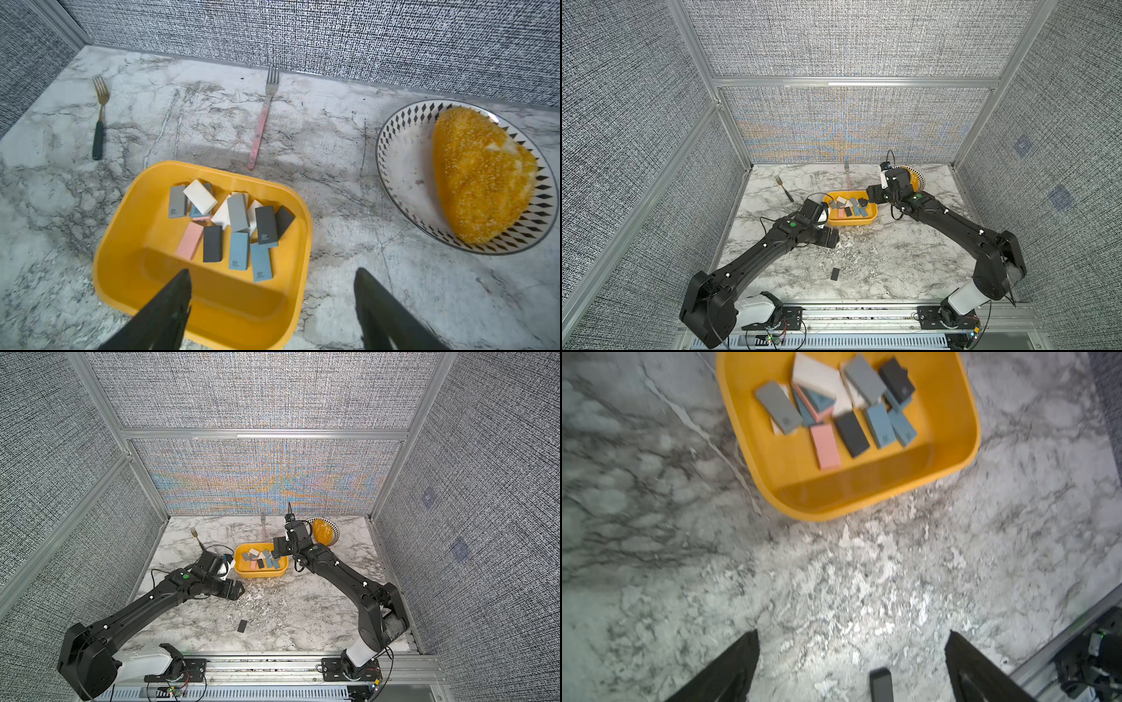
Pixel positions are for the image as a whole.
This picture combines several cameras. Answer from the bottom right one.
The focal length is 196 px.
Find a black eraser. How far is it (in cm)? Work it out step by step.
Location: (881, 683)
Edge pixels: (869, 686), (892, 684)
Span in the image = √((892 − 869)² + (686 − 684)²) = 23 px
Real span ≈ 2.7 cm
Depth = focal length × real span / span in the image = 196 × 2.7 / 23 = 23.0 cm
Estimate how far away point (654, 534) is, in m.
0.18
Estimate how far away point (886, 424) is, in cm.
23.6
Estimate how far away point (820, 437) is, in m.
0.21
